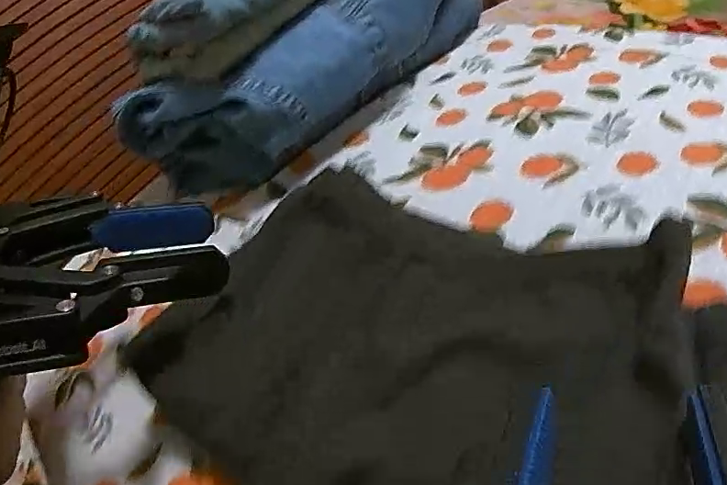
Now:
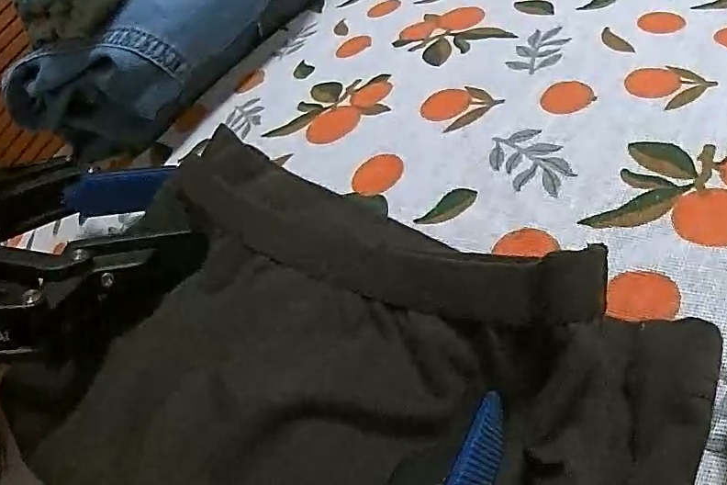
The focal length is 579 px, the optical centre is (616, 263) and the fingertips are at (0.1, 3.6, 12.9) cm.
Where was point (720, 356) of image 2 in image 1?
out of view
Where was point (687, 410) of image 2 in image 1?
out of view
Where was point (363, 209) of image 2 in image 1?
[481, 240]
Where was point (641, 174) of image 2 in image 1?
[697, 217]
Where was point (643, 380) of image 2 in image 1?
[708, 344]
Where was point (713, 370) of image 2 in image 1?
out of view
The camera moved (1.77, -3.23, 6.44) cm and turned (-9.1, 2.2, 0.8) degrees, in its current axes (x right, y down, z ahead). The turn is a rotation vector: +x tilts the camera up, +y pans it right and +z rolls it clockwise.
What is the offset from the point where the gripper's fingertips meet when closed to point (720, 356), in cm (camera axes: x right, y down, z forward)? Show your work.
Match in image 1: out of view, so can't triangulate
Depth ≈ 13.8 cm
Right of the camera = (x - centre x) × depth / focal length = (720 - 616) × 13.8 / 579 = 2.5 cm
Down from the camera = (y - centre y) × depth / focal length = (356 - 263) × 13.8 / 579 = 2.2 cm
Offset = (right, down, depth) - fingertips = (2.5, 2.2, 13.8) - (0.1, 3.6, 12.9) = (2.4, -1.4, 0.9) cm
Between the fingers? maybe
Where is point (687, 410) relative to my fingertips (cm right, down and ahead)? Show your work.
Match in image 1: out of view, so can't triangulate
Depth ≈ 12.8 cm
Right of the camera = (x - centre x) × depth / focal length = (687 - 616) × 12.8 / 579 = 1.6 cm
Down from the camera = (y - centre y) × depth / focal length = (410 - 263) × 12.8 / 579 = 3.2 cm
Offset = (right, down, depth) - fingertips = (1.6, 3.2, 12.8) - (0.1, 3.6, 12.9) = (1.5, -0.4, -0.1) cm
Between the fingers? yes
